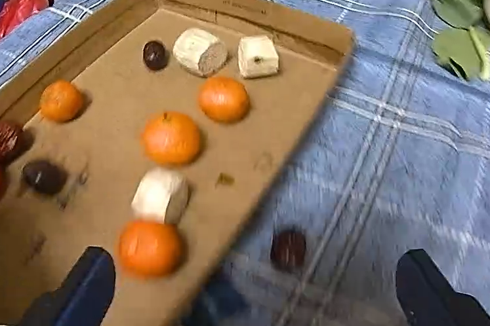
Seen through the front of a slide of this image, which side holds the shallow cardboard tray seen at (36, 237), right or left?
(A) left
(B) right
A
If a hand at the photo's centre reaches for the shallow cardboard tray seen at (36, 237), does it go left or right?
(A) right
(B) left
B
